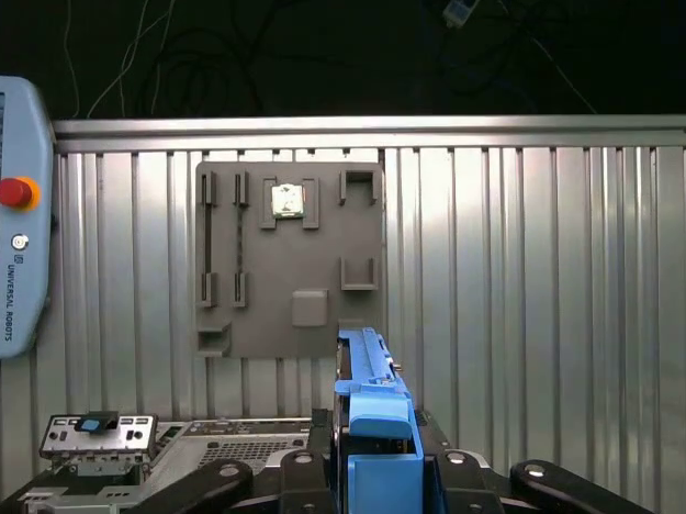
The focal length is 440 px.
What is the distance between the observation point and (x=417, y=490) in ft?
0.377

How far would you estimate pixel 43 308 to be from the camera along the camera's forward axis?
18.17 inches

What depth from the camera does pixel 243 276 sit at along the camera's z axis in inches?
18.31

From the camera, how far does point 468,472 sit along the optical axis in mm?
105

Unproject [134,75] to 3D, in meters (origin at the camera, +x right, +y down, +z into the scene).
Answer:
(-0.639, -0.557, 1.325)

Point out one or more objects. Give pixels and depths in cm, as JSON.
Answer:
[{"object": "teach pendant", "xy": [15, 211], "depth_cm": 45.1}, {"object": "grey fixture plate", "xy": [291, 255], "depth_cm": 48.4}, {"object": "disk", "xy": [368, 387], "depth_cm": 13.8}]

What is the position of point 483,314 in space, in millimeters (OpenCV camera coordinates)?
(162, 67, 499)

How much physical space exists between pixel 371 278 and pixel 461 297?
0.372ft

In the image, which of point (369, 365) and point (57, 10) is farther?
point (57, 10)

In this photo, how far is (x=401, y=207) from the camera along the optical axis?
19.61 inches

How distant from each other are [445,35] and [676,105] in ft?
2.524

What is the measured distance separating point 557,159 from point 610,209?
8.7 centimetres

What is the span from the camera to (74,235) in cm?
48.8

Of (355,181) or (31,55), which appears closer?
(355,181)

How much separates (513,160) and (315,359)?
0.322 metres

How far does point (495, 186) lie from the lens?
1.639ft

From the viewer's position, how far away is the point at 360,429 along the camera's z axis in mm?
121

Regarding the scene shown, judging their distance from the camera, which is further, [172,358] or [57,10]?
[57,10]
